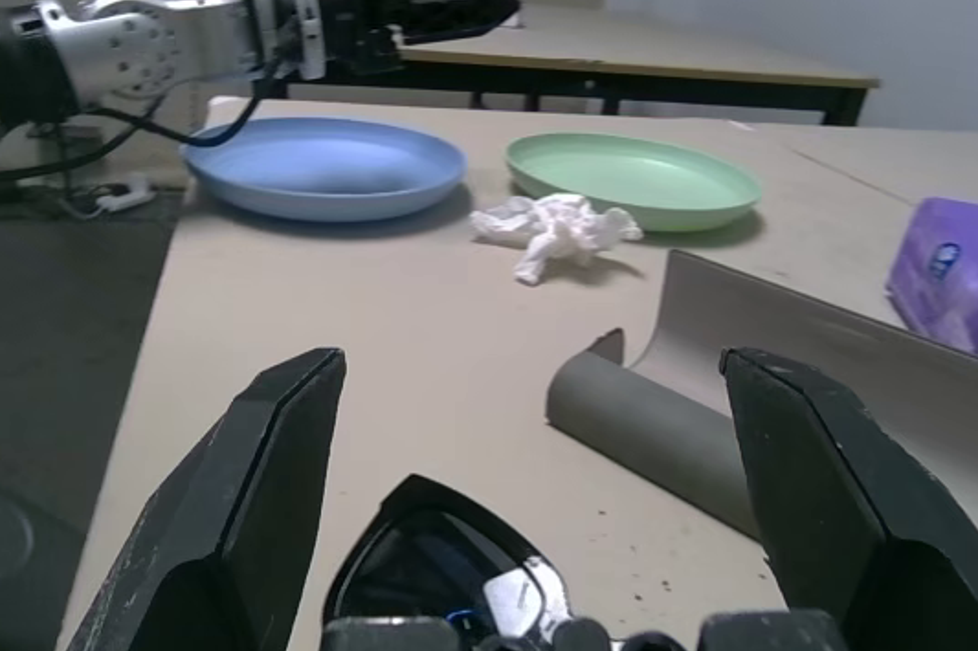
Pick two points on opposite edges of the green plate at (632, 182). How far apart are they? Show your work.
True size ~ 18.2 cm
Opposite edges: (508, 161), (754, 204)
Apparent size = sqrt((754 - 508)**2 + (204 - 161)**2) = 250 px
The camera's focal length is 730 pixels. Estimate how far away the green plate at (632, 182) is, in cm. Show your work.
Distance = focal length * true size / apparent size = 730 * 18.2 / 250 = 53.1 cm
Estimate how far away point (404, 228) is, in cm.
44.2
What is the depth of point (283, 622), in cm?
9.4
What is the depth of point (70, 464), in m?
1.306
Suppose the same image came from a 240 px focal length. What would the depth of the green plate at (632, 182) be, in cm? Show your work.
Distance = focal length * true size / apparent size = 240 * 18.2 / 250 = 17.5 cm
